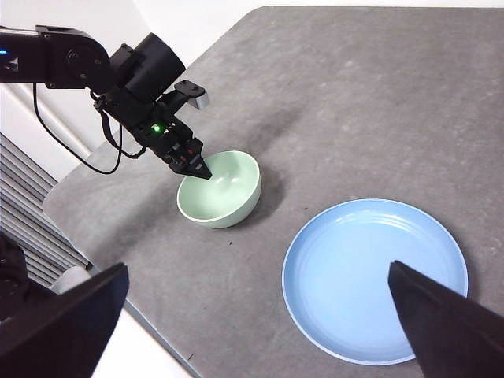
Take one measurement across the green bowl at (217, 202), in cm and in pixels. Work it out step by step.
Physical span: about 13.4 cm
Edge pixels: (191, 219), (255, 160)
Span in pixels = sqrt((255 - 191)^2 + (219 - 160)^2) = 87 px
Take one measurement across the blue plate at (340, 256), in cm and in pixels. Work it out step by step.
Physical span: about 19.8 cm
Edge pixels: (315, 344), (424, 213)
Span in pixels = sqrt((424 - 315)^2 + (344 - 213)^2) = 170 px
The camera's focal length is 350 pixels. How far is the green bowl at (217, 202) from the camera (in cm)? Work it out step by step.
Distance = focal length * physical span / span in pixels = 350 * 13.4 / 87 = 53.9 cm
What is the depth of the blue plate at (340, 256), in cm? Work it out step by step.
Distance = focal length * physical span / span in pixels = 350 * 19.8 / 170 = 40.8 cm
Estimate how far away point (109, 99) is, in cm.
42.9
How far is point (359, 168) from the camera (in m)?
0.525
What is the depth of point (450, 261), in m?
0.386
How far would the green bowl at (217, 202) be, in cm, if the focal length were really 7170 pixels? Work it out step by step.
Distance = focal length * physical span / span in pixels = 7170 * 13.4 / 87 = 1104.3 cm
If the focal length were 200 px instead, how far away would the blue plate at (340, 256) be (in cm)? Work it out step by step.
Distance = focal length * physical span / span in pixels = 200 * 19.8 / 170 = 23.3 cm
